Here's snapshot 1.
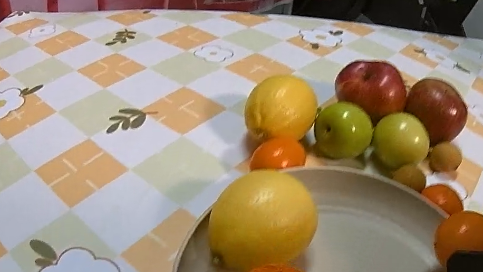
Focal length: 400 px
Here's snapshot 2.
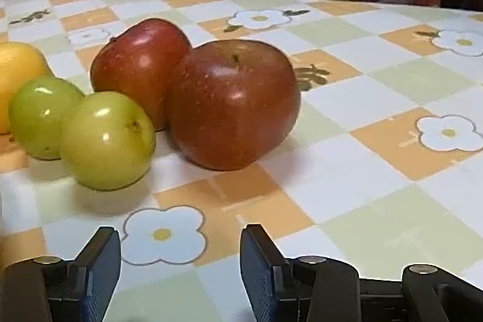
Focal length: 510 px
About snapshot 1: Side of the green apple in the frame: right.
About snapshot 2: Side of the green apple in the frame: left.
